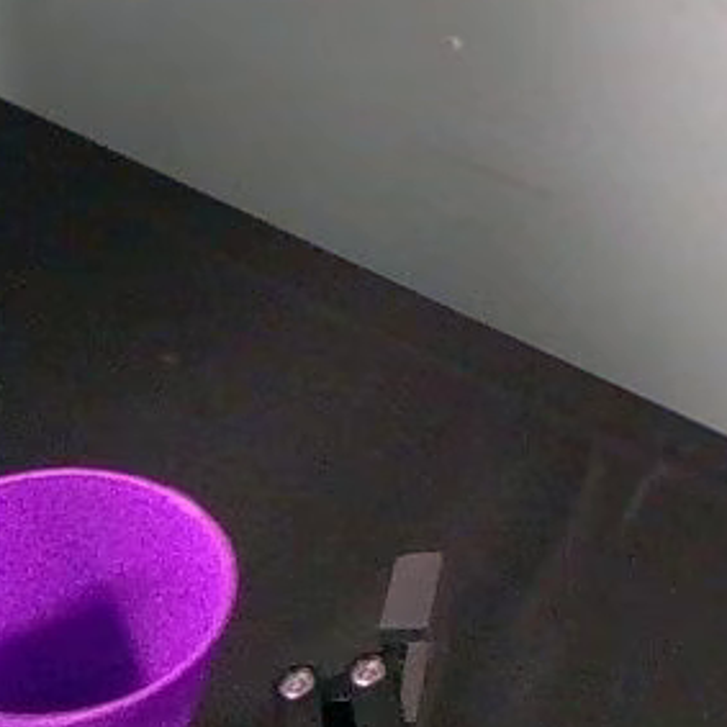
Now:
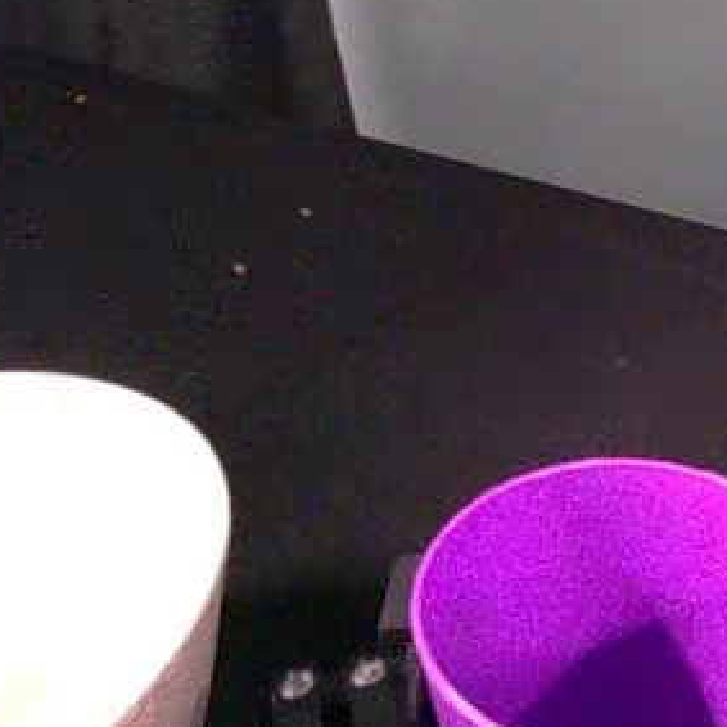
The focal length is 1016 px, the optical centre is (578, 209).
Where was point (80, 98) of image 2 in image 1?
out of view
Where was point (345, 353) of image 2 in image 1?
out of view
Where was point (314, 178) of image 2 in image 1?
out of view
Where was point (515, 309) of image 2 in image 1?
[78, 292]
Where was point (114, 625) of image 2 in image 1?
out of view
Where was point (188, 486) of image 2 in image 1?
out of view
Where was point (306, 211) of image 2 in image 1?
out of view
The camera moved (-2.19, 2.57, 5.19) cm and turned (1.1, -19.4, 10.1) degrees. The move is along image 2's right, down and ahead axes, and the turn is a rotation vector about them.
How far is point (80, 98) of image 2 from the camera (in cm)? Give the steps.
Same point in image 1: out of view, so can't triangulate
Estimated depth ~ 66.3 cm
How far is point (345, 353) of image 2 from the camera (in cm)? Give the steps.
Same point in image 1: out of view, so can't triangulate
Estimated depth ~ 37.7 cm
